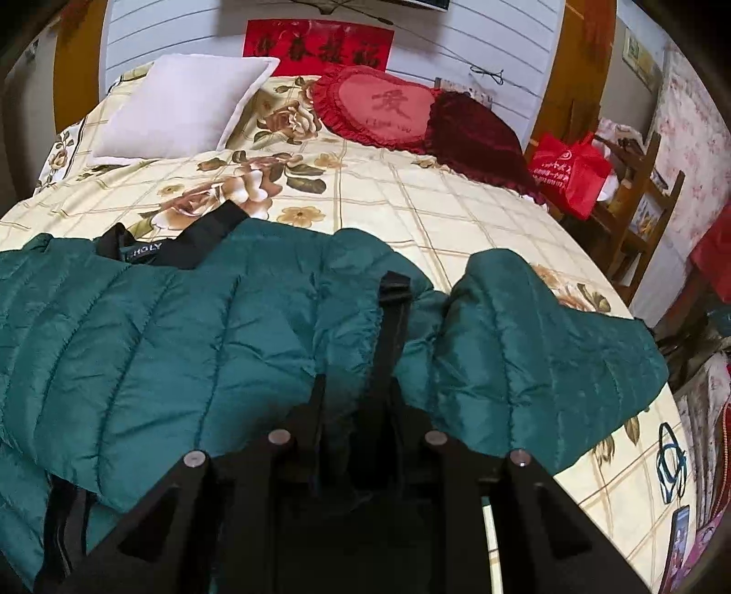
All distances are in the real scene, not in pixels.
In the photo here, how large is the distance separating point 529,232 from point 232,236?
0.464 metres

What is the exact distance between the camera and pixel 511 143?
0.790 m

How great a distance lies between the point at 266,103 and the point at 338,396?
2.785ft

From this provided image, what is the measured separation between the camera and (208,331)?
0.135 meters

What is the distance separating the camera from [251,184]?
349mm

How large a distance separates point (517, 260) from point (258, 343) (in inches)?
7.45

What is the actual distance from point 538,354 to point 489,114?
104.2 centimetres

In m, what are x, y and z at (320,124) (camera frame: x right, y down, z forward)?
(-0.098, -0.574, 0.710)

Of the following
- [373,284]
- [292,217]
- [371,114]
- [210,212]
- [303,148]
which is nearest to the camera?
[373,284]

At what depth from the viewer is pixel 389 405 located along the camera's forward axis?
10.4 cm

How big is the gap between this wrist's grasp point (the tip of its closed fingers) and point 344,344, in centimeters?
2.7

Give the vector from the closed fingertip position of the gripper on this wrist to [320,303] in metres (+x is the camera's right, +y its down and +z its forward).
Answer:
(-0.021, -0.042, 0.040)

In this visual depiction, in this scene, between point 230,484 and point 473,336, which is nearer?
point 230,484

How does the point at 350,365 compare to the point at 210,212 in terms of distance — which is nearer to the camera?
the point at 350,365

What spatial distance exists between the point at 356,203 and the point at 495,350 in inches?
10.96

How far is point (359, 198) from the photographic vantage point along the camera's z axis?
1.181 feet

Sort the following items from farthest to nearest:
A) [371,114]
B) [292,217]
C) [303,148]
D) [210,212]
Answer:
1. [371,114]
2. [303,148]
3. [292,217]
4. [210,212]

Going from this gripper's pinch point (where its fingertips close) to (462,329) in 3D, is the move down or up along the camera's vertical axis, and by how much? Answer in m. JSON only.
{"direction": "up", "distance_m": 0.027}

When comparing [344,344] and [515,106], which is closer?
[344,344]

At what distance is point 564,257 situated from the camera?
383 mm

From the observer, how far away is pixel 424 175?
1.595ft

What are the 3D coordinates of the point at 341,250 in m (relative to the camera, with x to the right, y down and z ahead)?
(-0.009, -0.046, 0.203)

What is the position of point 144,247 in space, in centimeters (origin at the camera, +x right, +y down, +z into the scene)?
(-18.5, -5.7, 19.3)

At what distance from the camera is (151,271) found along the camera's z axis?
0.481 feet

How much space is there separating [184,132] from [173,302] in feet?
1.828

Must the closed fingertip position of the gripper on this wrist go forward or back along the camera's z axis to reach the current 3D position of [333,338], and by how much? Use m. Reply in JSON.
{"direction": "forward", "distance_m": 0.021}

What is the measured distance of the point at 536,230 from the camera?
0.430m
